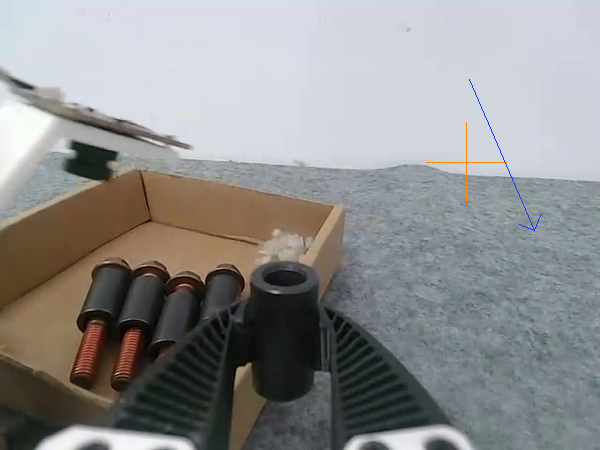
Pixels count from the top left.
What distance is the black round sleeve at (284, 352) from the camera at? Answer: 11.0 cm
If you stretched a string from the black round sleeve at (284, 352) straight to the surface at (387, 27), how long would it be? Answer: 34.2 cm
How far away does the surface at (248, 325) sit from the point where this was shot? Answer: 11.2 cm
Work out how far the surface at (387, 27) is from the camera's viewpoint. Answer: 37.2 cm
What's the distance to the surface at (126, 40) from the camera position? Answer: 38.8 cm
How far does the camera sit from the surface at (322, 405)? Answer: 17.6 cm
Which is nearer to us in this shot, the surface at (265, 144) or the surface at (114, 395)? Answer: the surface at (114, 395)
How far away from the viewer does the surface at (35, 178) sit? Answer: 37.2 cm
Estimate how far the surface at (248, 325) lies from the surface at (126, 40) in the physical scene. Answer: 37.1 cm
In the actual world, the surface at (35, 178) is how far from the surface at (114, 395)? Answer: 27.7 cm
